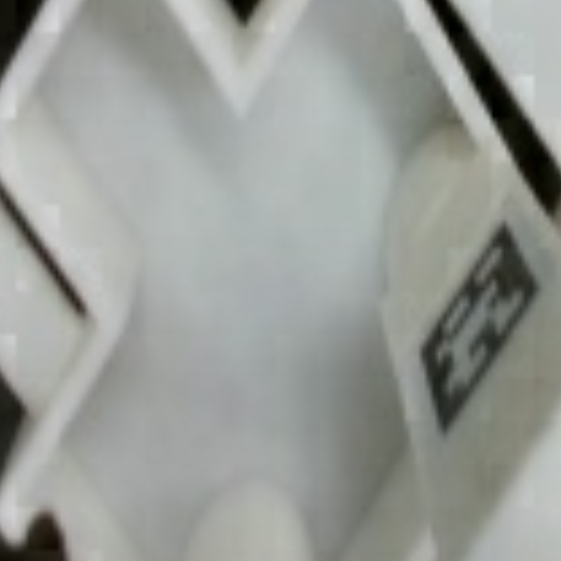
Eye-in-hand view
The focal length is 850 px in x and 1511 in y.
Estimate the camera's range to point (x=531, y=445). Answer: 0.114 m
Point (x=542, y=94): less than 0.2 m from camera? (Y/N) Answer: Y
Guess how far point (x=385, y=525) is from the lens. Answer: 0.204 m
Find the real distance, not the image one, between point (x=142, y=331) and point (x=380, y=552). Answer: 0.062 m
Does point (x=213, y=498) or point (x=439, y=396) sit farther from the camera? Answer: point (x=213, y=498)
